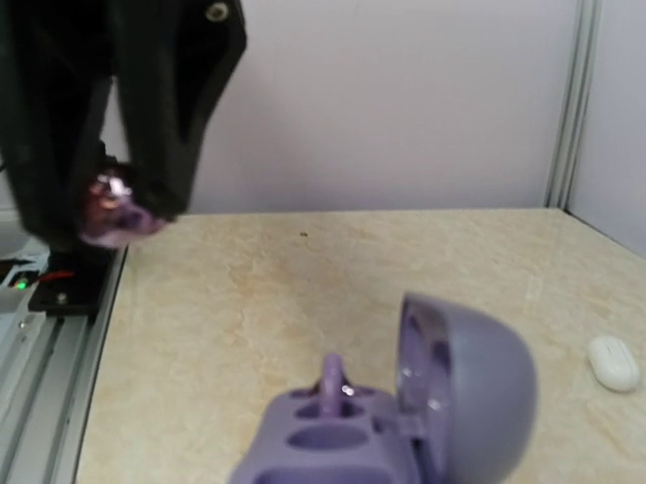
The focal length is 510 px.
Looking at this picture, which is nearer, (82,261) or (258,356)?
(258,356)

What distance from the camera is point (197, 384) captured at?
385mm

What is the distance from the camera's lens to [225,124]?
73.4 cm

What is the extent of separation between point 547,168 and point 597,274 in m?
0.345

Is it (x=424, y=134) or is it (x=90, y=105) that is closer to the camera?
(x=90, y=105)

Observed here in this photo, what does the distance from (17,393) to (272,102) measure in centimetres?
52.9

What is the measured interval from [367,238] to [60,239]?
1.934 feet

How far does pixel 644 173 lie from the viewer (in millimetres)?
719

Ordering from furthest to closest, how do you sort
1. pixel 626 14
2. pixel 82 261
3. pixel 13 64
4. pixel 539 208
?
pixel 539 208 > pixel 626 14 > pixel 82 261 > pixel 13 64

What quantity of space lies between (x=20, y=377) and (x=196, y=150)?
1.137ft

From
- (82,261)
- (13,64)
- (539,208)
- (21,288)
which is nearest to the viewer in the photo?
(13,64)

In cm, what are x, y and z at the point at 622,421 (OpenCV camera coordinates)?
(24.0, 14.2, 35.9)

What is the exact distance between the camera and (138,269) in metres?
0.560

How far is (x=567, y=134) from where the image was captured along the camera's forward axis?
0.864 metres

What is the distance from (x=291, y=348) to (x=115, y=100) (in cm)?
46.9

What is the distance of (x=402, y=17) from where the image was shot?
73.2 centimetres

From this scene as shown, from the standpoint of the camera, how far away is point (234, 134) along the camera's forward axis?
2.439ft

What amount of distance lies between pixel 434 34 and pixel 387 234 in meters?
0.326

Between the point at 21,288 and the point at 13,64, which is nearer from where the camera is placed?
the point at 13,64

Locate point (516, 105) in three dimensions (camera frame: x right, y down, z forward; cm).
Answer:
(34.0, -23.5, 83.5)

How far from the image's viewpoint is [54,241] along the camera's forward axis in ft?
0.345

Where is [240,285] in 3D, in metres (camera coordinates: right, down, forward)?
(-0.082, 0.046, 0.540)

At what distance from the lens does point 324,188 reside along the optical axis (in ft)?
2.662
